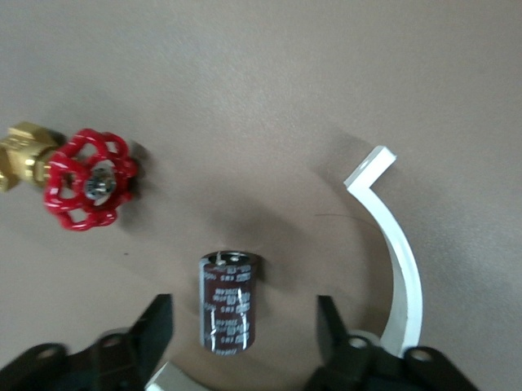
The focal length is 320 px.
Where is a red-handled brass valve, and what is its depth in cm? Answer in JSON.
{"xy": [88, 180], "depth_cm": 14.2}
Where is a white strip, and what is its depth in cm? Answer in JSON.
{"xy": [400, 253], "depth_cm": 14.7}
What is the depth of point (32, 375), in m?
0.09
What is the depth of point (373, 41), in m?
0.15
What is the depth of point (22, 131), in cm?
16.4
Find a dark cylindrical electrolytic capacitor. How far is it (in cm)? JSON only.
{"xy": [230, 302], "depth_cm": 15.7}
